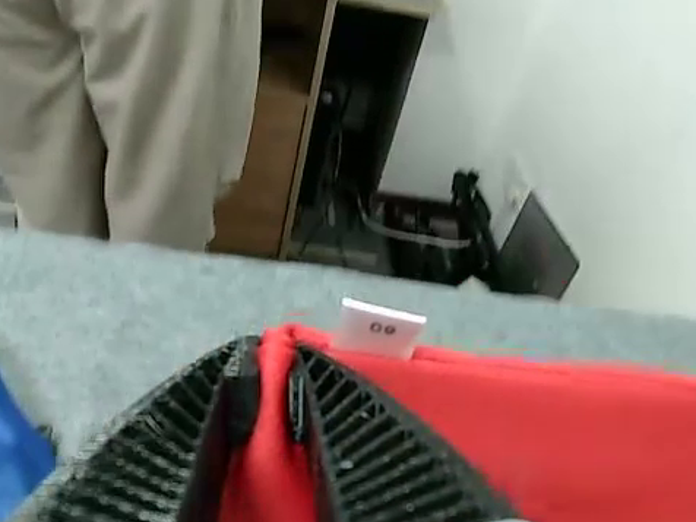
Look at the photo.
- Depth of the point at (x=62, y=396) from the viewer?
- 49.6 centimetres.
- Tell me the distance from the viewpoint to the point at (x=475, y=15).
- 119.6 centimetres.
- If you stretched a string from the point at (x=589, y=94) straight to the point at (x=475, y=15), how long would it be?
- 29.7 centimetres.
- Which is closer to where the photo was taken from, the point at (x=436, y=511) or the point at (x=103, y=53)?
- The point at (x=436, y=511).
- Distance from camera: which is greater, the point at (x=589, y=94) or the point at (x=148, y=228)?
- The point at (x=589, y=94).
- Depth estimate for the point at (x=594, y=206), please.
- 101.8 centimetres.
